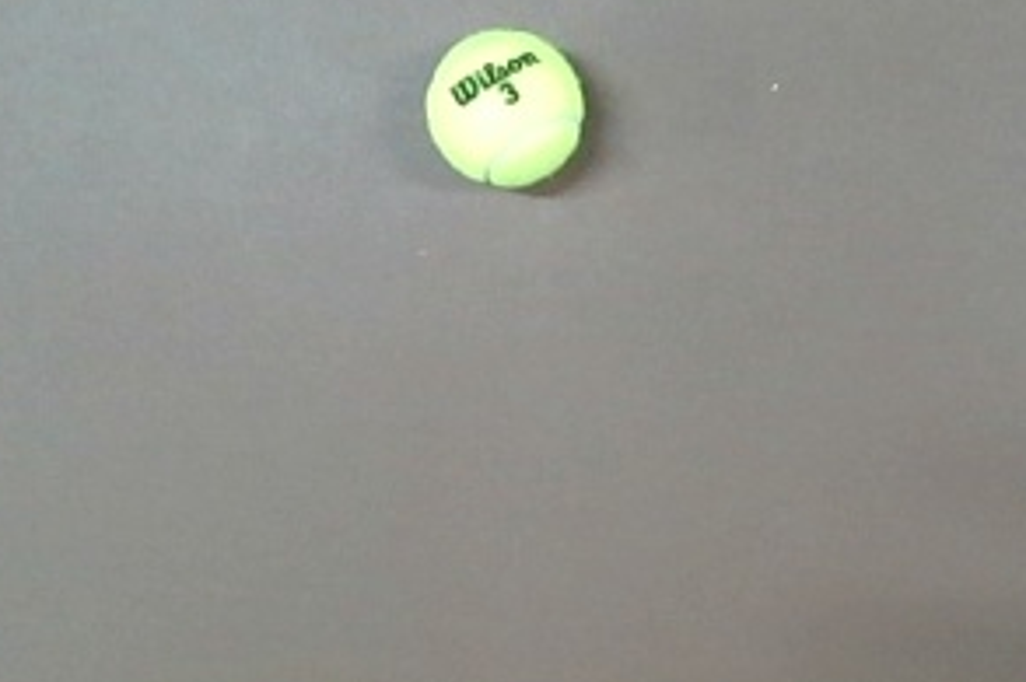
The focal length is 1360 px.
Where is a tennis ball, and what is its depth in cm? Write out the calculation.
Pixel: (502, 92)
Edge pixels: (425, 108), (583, 108)
Size in the image = 583 - 425 = 158 px
Actual size ≈ 6.8 cm
Depth = focal length × actual size / size in the image = 1360 × 6.8 / 158 = 58.5 cm
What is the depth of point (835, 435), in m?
0.66
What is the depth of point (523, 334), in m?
0.65
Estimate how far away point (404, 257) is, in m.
0.65
